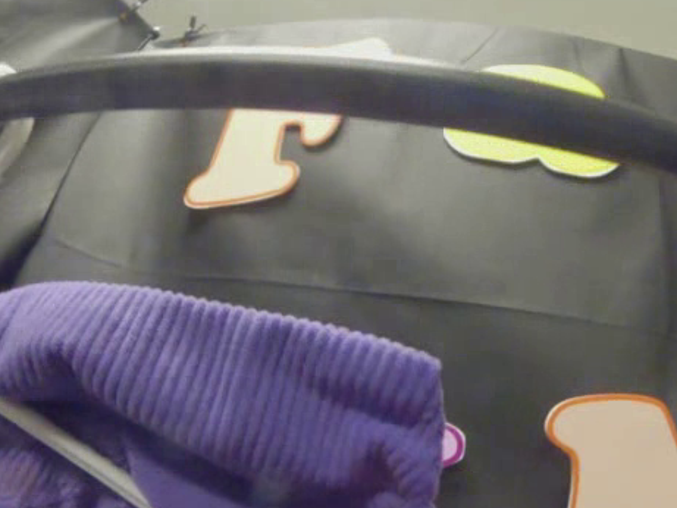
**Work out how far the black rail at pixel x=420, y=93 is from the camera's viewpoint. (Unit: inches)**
3.8 in

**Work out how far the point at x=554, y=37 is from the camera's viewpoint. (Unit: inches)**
28.0 in

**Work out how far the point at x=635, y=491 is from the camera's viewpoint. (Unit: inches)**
11.8 in

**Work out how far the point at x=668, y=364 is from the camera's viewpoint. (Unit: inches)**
14.3 in

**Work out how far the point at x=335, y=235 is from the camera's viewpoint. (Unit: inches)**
20.7 in

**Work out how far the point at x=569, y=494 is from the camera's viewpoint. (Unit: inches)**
12.7 in

